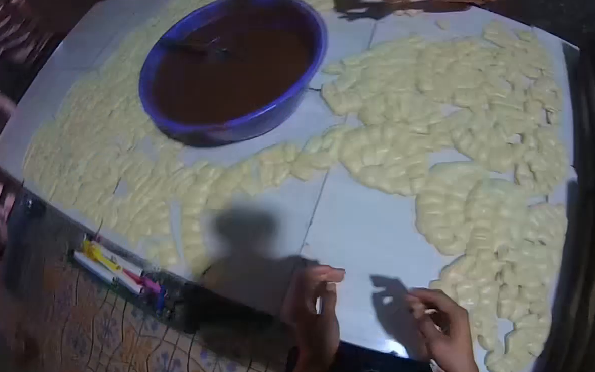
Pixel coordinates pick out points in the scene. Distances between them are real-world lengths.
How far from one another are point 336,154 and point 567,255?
56.2cm

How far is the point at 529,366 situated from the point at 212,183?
0.77 m

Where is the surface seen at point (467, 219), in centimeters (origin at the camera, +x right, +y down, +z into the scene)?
(32.3, 5.9, 52.1)

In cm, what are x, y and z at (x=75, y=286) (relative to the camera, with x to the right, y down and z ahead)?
(-143.5, 61.9, 153.8)

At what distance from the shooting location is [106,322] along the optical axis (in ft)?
4.75

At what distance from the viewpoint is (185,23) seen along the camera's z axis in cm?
65.1

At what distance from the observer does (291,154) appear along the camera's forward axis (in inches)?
25.04

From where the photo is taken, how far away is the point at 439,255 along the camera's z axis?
0.52m

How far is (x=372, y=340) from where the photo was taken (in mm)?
490

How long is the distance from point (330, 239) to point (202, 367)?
1.21 meters

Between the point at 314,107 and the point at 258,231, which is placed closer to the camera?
the point at 258,231

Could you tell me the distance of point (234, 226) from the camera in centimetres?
60.0

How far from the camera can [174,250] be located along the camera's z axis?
60.3 centimetres

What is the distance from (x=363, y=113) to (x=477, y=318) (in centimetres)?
47.5

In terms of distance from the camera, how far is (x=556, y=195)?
503 millimetres

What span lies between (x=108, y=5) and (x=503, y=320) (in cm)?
186.8

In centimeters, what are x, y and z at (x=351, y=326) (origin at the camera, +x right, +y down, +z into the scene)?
(9.8, 25.1, 51.0)

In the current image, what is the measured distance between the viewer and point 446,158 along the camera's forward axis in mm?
571

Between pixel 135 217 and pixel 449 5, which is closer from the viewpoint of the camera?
pixel 135 217

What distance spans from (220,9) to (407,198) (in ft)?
2.05
